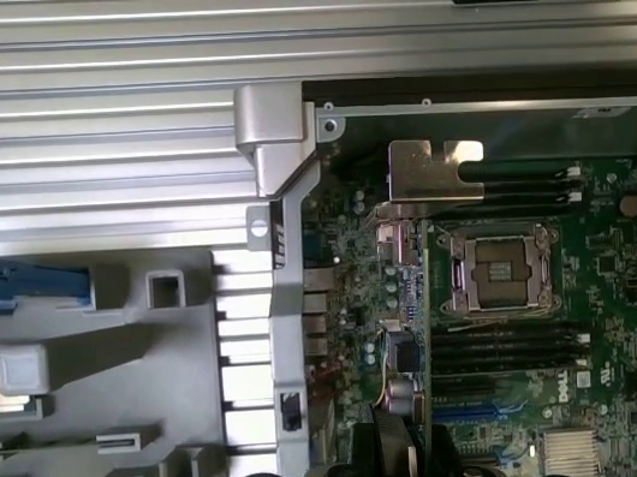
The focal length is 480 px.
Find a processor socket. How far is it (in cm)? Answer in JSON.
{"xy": [500, 273], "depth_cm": 39.2}
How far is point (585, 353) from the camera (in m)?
0.39
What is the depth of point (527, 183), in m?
0.39
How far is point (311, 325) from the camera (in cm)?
37.4
